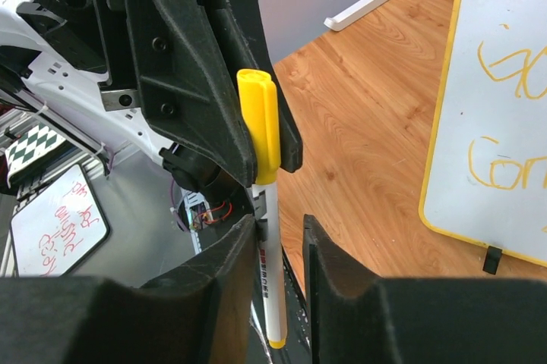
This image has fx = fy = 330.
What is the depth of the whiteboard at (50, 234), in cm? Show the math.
Real span ≈ 20.5 cm
Edge pixels: (17, 263), (93, 198)
Span in pixels = √((93 − 17)² + (263 − 198)²) = 100 px
Distance from the camera = focal length × real span ÷ span in pixels = 330 × 20.5 ÷ 100 = 67.7 cm
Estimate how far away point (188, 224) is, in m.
0.57
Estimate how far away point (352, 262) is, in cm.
9.4
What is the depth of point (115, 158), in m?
0.77
